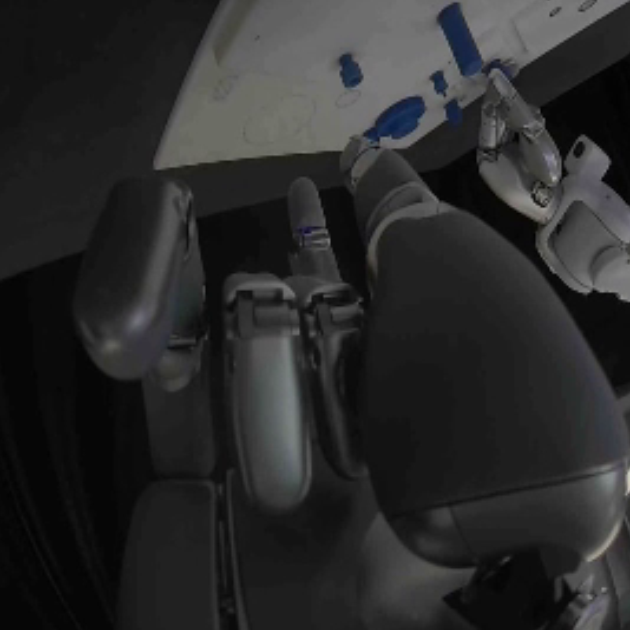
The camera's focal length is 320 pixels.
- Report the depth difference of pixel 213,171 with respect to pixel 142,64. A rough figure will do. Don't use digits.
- fourteen centimetres
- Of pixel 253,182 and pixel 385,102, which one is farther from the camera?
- pixel 253,182
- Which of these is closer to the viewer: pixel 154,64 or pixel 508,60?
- pixel 154,64
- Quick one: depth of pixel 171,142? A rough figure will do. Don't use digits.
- twenty centimetres
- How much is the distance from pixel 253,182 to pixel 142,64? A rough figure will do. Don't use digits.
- twenty-two centimetres
